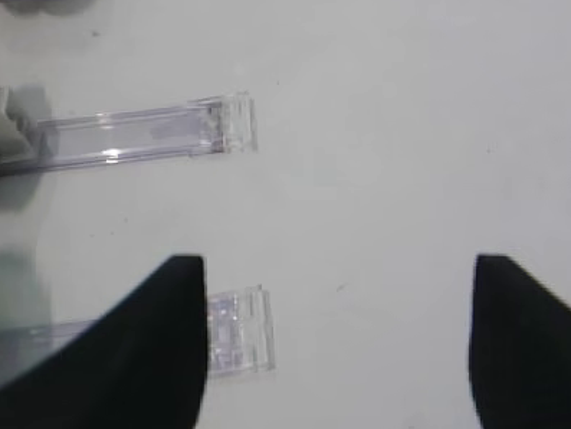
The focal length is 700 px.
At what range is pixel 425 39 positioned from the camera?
0.433 metres

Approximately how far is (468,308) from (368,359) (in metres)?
0.054

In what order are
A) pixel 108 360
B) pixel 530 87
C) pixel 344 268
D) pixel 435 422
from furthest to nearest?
pixel 530 87 → pixel 344 268 → pixel 435 422 → pixel 108 360

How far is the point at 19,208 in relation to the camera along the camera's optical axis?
38.8cm

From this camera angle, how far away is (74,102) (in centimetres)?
42.4

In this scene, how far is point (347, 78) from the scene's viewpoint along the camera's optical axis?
0.420 meters

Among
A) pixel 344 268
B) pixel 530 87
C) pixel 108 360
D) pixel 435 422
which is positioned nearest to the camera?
pixel 108 360

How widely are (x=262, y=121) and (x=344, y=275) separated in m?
0.110

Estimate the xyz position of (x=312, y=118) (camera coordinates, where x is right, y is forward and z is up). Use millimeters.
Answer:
(16, 406, 56)

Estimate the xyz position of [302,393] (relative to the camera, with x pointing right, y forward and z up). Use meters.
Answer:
(0.008, 0.323, -0.080)

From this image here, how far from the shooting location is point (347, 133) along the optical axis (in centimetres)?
39.8

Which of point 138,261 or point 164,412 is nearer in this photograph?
point 164,412

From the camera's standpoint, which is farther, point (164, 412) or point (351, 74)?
point (351, 74)

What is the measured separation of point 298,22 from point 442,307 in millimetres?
212

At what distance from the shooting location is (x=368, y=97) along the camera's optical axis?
1.349 ft

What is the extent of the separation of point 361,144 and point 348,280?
8.5cm

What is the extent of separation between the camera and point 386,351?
12.99 inches

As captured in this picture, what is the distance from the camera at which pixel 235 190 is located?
1.258 ft

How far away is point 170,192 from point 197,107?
2.37 inches

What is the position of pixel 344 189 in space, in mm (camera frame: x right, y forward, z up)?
(32, 379, 14)

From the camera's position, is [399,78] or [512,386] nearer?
[512,386]

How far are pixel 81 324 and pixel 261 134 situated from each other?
13.8 centimetres

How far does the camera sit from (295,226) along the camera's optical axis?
0.369m
